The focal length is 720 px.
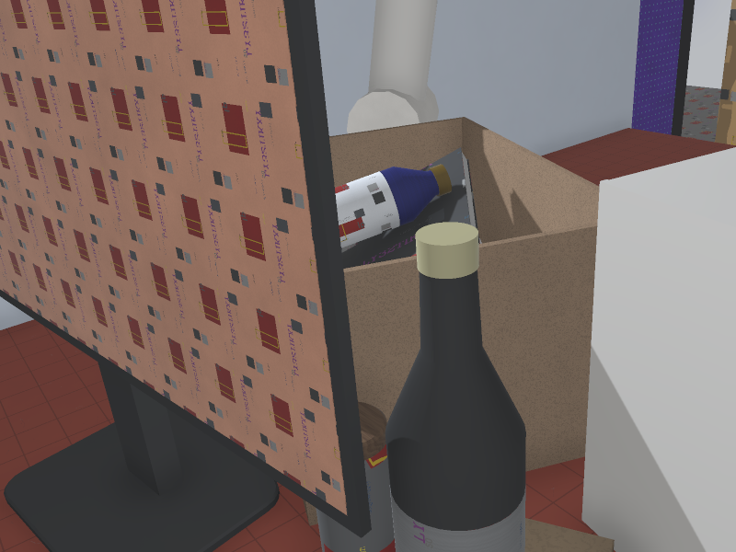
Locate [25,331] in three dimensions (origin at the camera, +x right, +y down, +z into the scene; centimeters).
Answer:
(-45.6, 7.4, 95.8)

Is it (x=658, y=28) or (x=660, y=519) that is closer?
(x=660, y=519)

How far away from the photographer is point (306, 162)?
1.000 ft

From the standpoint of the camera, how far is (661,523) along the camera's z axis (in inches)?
19.11

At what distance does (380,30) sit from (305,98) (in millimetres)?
696

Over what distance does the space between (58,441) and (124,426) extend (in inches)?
5.92

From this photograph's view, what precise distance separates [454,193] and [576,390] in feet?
0.76

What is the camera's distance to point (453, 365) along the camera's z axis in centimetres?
35.7

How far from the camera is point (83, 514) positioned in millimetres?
613

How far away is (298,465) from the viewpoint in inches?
16.00

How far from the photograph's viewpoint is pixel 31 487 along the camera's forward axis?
65.1 cm

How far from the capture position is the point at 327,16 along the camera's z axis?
111.2cm

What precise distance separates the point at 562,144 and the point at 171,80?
50.64 inches

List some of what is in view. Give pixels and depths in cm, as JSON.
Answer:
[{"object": "bottle", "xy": [454, 418], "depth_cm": 35.8}]

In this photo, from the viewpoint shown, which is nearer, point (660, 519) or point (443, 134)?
point (660, 519)

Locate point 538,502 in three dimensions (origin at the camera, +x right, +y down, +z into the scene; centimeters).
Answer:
(14.1, 18.7, 59.4)

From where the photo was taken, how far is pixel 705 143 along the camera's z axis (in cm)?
147.2

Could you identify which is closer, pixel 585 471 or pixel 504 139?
pixel 585 471
